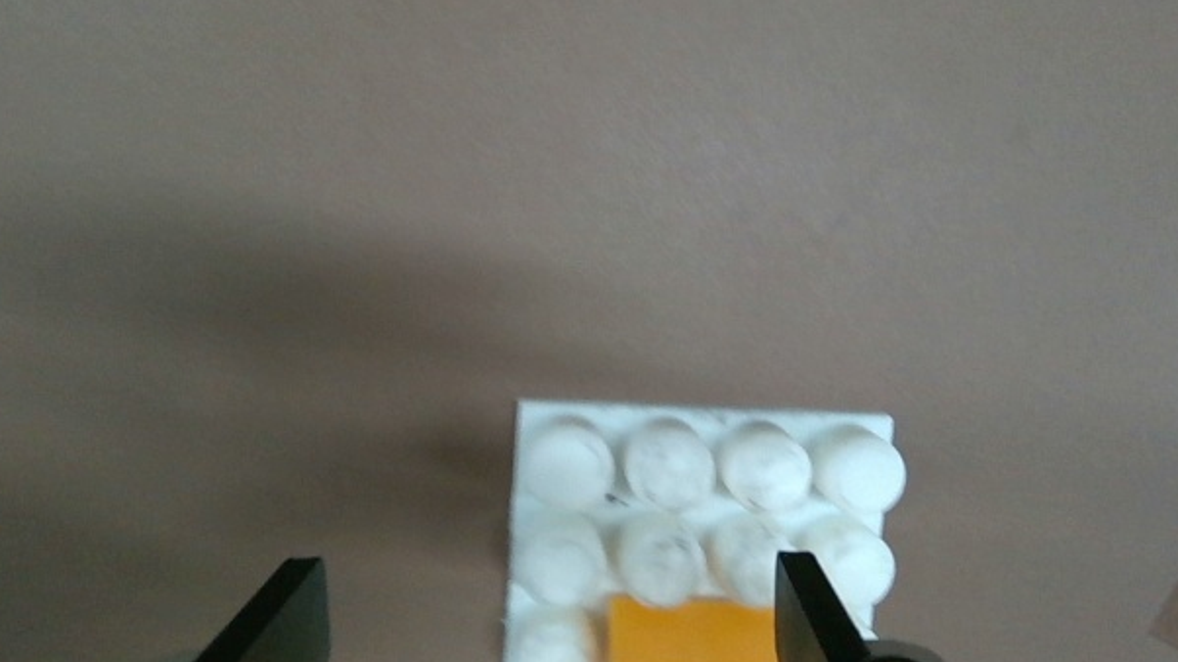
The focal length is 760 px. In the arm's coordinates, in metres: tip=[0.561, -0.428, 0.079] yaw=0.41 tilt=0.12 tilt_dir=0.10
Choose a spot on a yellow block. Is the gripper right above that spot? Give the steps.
Yellow block: pixel (693, 659)
Spot straight below the gripper: (543, 461)
Offset right in the image ≈ 0.042 m
Offset up in the image ≈ -0.055 m
Image right, in the arm's axes = (cos(yaw), sin(yaw)) = (cos(0.41), sin(0.41)) = (0.917, 0.399)
Image up, in the arm's axes = (-sin(yaw), cos(yaw)) = (-0.399, 0.917)
Move = offset right × image right + offset up × image up = 0.042 × (0.917, 0.399) + (-0.055) × (-0.399, 0.917) = (0.060, -0.034) m
Goal = tip + move = (0.561, -0.428) + (0.060, -0.034) = (0.621, -0.462) m
Distance to move = √(0.060² + (-0.034)²) = 0.069 m
Lined up (within 0.02 m)? 0.069 ≥ 0.02, so no
